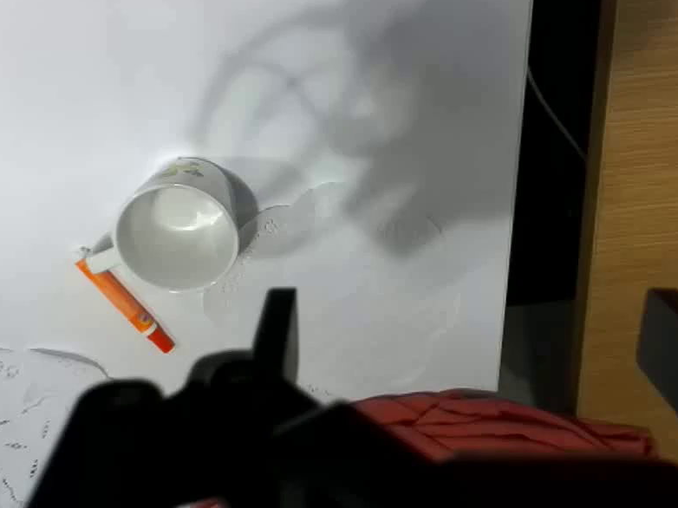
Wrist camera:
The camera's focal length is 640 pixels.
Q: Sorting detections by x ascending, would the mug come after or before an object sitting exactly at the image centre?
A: before
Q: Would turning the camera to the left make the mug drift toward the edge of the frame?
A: no
